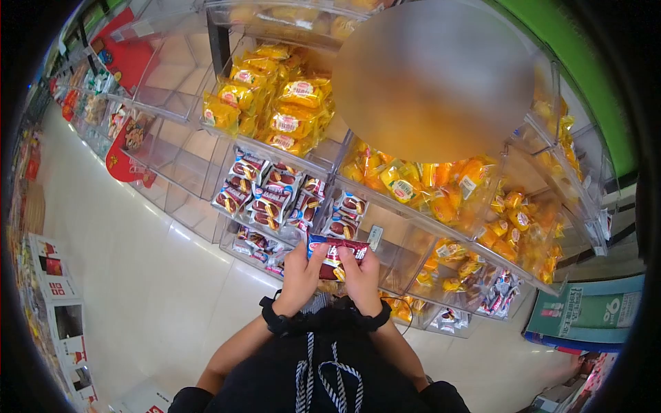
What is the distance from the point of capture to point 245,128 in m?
0.369

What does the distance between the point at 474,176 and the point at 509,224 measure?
0.300 metres

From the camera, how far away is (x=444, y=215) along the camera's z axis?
0.387 meters

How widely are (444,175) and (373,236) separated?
0.333m

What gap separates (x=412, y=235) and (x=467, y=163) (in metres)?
0.342

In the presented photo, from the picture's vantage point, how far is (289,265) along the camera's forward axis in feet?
0.976

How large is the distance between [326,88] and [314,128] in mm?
102

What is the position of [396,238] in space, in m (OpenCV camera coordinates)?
(0.225, 0.092, 0.678)

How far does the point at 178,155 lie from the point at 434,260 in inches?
40.91

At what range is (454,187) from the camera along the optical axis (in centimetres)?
41.8

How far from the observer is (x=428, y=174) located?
0.400m

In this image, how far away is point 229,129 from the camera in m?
0.335

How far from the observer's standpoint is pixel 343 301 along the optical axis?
346 millimetres

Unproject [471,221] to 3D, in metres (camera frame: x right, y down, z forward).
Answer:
(0.362, 0.027, 0.449)

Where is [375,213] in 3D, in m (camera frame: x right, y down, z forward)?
(0.153, 0.008, 0.684)

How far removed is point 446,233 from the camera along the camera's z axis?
1.171 ft

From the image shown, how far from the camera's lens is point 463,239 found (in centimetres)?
35.5

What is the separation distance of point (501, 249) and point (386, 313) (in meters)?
0.410
